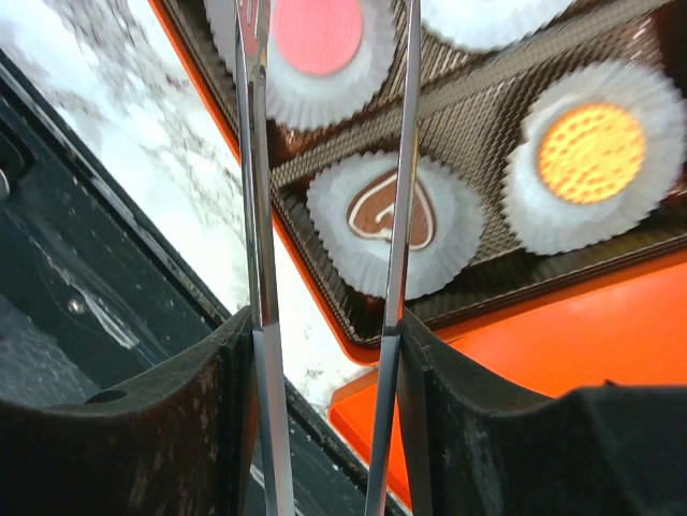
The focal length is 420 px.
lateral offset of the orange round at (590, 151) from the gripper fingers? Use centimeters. From here, 13 cm to the right.
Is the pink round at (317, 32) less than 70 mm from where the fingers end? Nope.
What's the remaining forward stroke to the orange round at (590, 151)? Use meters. Still 0.09 m.
